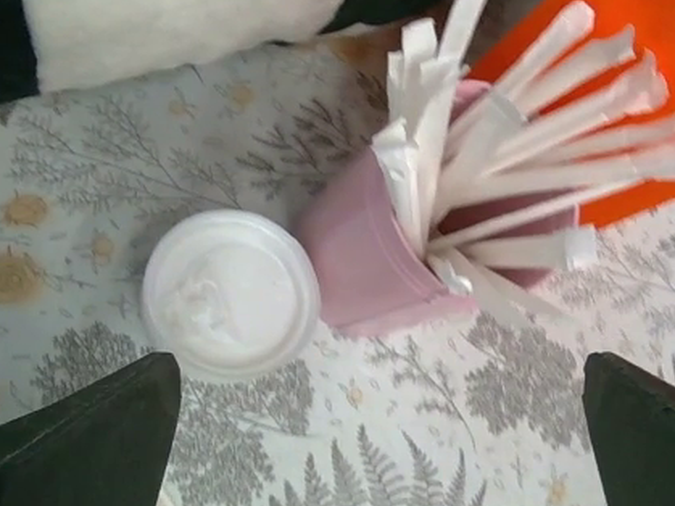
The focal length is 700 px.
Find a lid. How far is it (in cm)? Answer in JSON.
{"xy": [232, 290], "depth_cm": 37.0}
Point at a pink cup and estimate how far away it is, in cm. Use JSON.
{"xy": [384, 294], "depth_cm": 35.0}
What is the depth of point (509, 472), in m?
0.471
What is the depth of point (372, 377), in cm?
44.6
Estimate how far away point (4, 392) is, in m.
0.363
